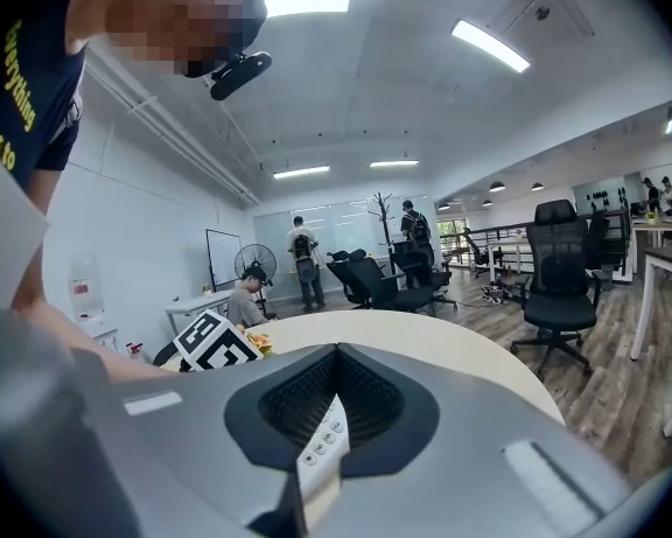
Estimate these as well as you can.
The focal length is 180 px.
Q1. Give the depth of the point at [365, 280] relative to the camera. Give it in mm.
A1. I'd say 1889 millimeters.

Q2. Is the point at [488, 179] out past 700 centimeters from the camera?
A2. No

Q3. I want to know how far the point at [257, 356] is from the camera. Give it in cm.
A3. Roughly 19.6 centimeters.

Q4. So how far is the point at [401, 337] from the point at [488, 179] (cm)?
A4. Roughly 474.1 centimeters.

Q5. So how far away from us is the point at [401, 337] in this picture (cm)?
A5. Roughly 52.2 centimeters.

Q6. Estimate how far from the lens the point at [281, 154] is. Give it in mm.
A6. I'd say 3477 millimeters.

